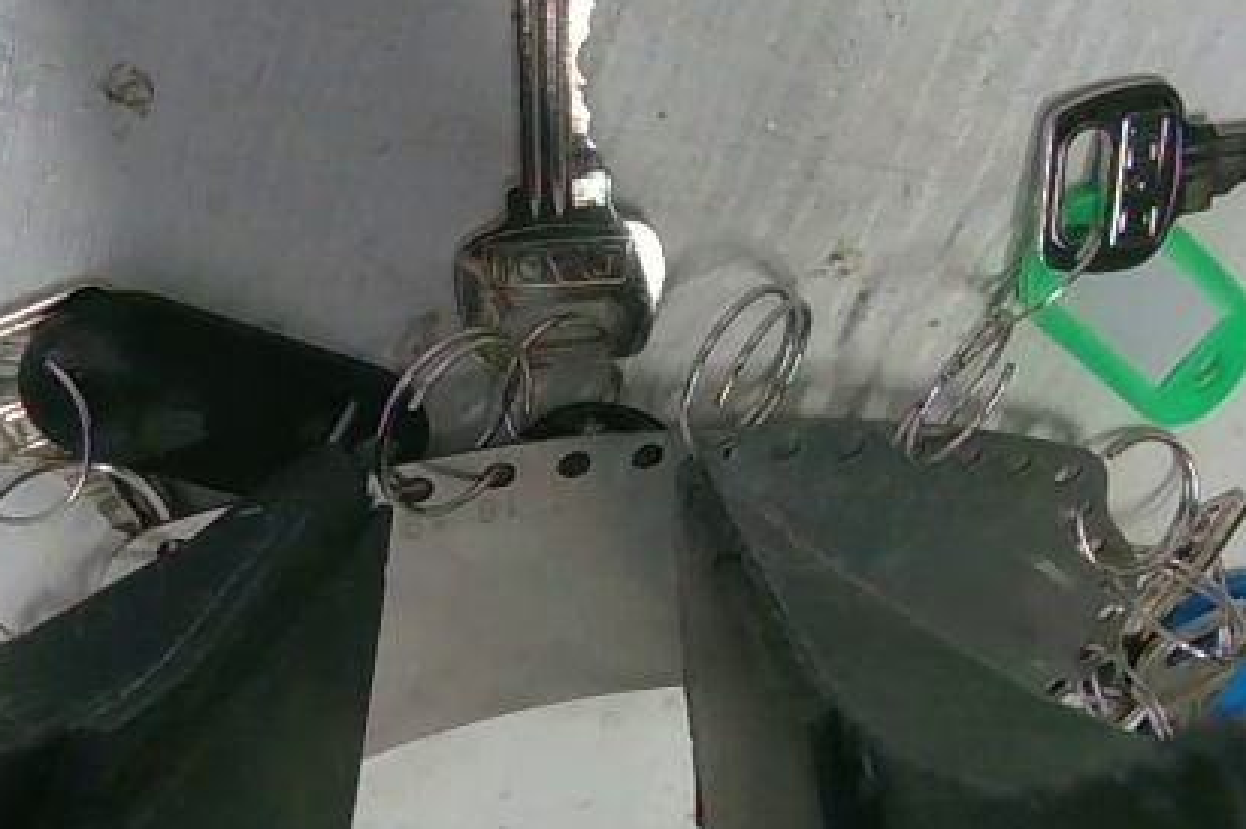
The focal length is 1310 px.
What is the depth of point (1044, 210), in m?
0.17
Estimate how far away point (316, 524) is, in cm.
11.4
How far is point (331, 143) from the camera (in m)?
0.14
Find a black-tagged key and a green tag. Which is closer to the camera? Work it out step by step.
Black-tagged key: at (219, 397), depth ≈ 15.1 cm
Green tag: at (1153, 322), depth ≈ 18.5 cm
Comparison: 15.1 < 18.5
Closer: black-tagged key
